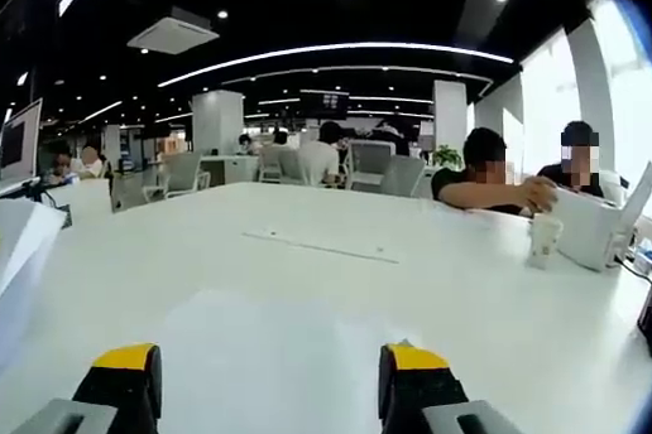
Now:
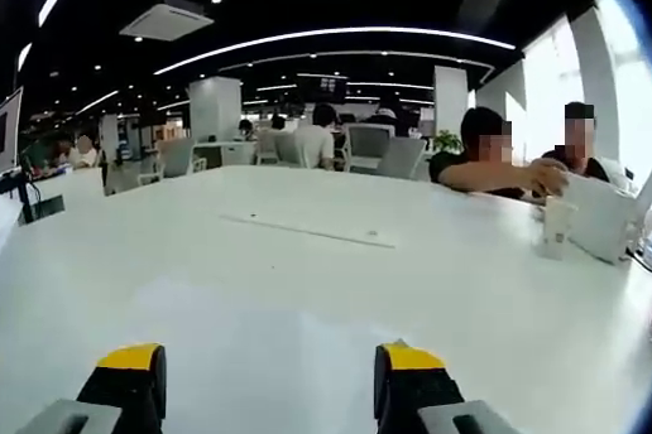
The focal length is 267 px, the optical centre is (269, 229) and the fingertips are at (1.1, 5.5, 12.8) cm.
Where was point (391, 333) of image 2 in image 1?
[397, 332]
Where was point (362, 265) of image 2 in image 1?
[371, 277]
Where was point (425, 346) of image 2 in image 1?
[428, 347]
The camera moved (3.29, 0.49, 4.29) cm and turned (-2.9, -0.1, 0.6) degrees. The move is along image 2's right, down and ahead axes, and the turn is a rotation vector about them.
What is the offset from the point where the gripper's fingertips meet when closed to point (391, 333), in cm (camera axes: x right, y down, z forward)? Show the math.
In image 1: (397, 332)
Lens distortion: too large to triangulate
Depth ~ 17.7 cm
Right of the camera ~ 9.2 cm
Down from the camera ~ 8.0 cm
From the fingertips = (right, down, depth) - fingertips = (9.2, 8.0, 17.7) - (1.1, 5.5, 12.8) = (8.1, 2.5, 4.9) cm
Between the fingers? no
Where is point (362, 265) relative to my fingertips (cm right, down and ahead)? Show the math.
In image 1: (371, 277)
Lens distortion: too large to triangulate
Depth ~ 28.3 cm
Right of the camera ~ 10.3 cm
Down from the camera ~ 4.1 cm
From the fingertips = (right, down, depth) - fingertips = (10.3, 4.1, 28.3) - (1.1, 5.5, 12.8) = (9.2, -1.4, 15.5) cm
Between the fingers? no
